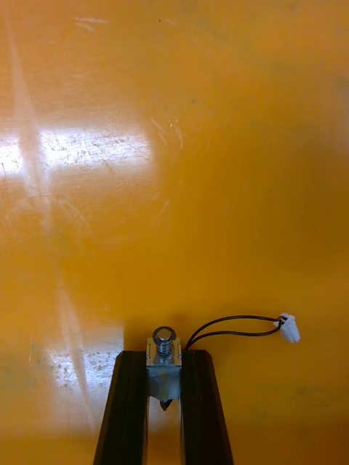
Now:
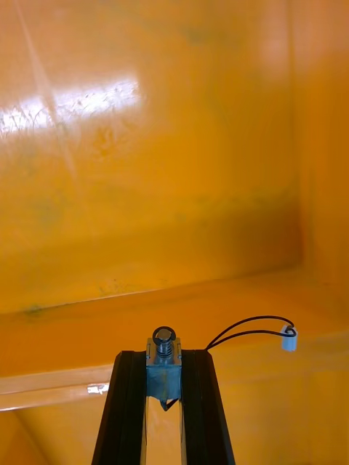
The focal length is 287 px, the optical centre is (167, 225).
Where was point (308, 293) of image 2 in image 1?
out of view
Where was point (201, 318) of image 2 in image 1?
out of view
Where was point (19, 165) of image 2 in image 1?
out of view
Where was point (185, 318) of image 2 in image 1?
out of view
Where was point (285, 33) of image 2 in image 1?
out of view
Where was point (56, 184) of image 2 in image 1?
[32, 332]
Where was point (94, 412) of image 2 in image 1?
out of view
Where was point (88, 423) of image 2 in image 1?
out of view
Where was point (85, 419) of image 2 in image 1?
out of view
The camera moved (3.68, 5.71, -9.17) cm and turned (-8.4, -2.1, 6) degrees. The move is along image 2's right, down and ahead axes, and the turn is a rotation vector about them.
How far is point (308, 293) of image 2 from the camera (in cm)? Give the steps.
Same point in image 1: out of view, so can't triangulate
Depth ≈ 19.6 cm
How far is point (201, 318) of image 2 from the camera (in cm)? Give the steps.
Same point in image 1: out of view, so can't triangulate
Depth ≈ 19.8 cm
